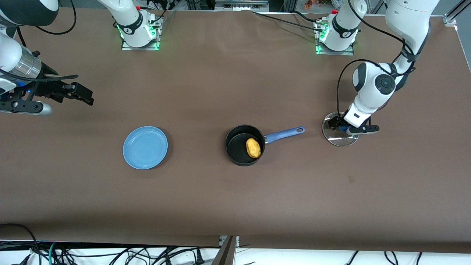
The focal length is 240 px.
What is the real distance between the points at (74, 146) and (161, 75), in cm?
51.4
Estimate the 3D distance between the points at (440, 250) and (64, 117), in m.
1.718
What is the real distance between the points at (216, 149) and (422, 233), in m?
0.915
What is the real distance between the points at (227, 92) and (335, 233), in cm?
77.7
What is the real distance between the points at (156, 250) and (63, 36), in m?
1.196
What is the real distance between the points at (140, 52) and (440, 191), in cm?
154.3
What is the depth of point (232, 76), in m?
1.205
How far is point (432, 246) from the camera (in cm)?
95.6
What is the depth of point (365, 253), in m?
0.952
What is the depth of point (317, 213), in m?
0.994
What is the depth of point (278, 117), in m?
1.132
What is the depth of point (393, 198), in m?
1.013
